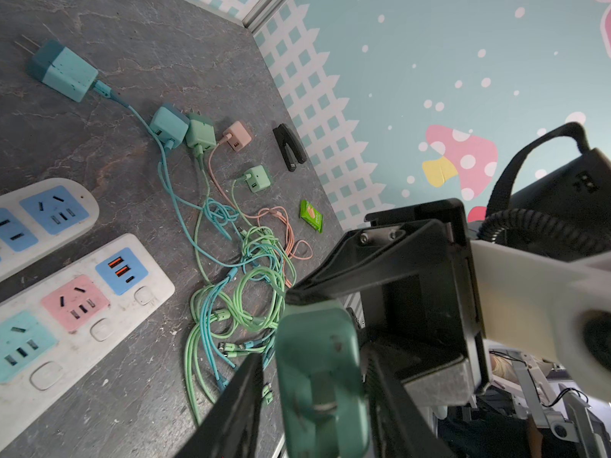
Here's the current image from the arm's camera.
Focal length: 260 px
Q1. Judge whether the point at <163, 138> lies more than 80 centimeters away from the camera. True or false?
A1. False

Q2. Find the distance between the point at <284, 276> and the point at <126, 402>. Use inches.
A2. 10.8 inches

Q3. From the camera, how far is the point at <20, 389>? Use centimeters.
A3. 18.8 centimeters

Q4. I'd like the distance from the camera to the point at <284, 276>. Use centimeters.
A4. 48.3 centimeters

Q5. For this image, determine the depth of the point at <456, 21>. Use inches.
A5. 21.1 inches

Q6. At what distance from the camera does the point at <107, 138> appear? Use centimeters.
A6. 31.3 centimeters

